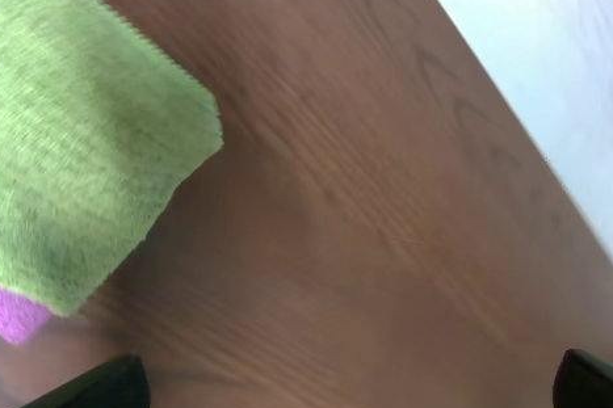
Input: How far must the arm move sideways so the gripper is aligned with the magenta cloth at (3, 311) (m)? Round it.
Output: left 0.16
Input: Tell me how much farther the gripper must advance to line up with the magenta cloth. (Unit: m) Round it. Leave out the unit.
Output: 0.09
